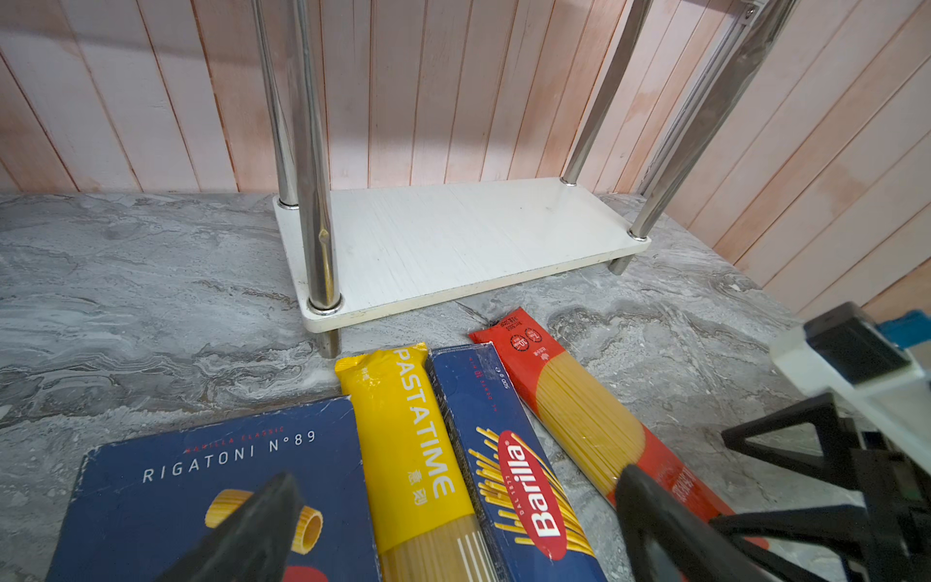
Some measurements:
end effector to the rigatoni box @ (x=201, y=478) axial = 6.2 cm
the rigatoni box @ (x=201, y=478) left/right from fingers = Left: 14.1 cm
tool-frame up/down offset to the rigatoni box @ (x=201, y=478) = Down: 7.8 cm
